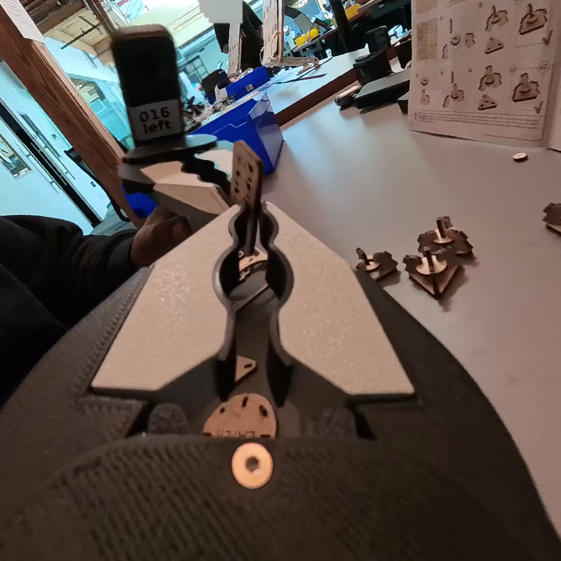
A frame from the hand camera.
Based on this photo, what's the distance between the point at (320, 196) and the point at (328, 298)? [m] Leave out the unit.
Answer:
0.321
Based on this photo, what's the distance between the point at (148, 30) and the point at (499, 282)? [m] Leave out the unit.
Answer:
0.271
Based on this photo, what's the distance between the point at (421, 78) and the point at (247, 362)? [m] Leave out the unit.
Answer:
0.359
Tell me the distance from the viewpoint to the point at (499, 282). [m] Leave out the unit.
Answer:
0.200
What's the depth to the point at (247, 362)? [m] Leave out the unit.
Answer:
0.239
